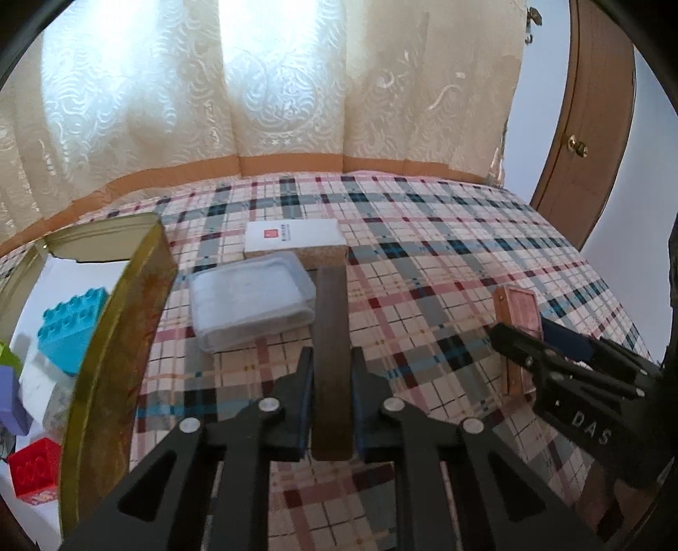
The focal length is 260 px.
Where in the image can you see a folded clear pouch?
(251,301)

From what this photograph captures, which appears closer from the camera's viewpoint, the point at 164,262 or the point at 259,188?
the point at 164,262

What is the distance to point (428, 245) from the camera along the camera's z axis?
24.7 cm

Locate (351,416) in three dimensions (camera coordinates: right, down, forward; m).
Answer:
(0.008, 0.048, 0.091)

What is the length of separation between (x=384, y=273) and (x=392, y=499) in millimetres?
164

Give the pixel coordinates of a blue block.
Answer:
[70,327]

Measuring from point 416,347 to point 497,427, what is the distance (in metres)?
0.08

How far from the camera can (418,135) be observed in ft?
1.09

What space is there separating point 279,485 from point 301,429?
0.06 m

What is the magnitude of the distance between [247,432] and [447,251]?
24.3 centimetres

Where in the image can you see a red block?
(32, 475)

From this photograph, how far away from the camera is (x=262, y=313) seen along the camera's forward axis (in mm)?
145

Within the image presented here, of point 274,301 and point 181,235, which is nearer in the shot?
point 274,301

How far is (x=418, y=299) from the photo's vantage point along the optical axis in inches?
7.58

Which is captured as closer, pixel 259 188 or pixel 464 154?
pixel 259 188

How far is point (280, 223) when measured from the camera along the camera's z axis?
20.3 centimetres

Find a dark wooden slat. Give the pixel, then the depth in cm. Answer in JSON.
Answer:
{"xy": [333, 340], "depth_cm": 11.1}

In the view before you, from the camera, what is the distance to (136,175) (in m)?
0.27

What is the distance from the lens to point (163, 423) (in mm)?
108

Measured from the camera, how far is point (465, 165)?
0.39 meters

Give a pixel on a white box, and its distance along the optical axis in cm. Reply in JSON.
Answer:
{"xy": [295, 240], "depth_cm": 18.9}

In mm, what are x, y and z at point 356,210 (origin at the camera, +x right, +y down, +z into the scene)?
(28, -89, 281)
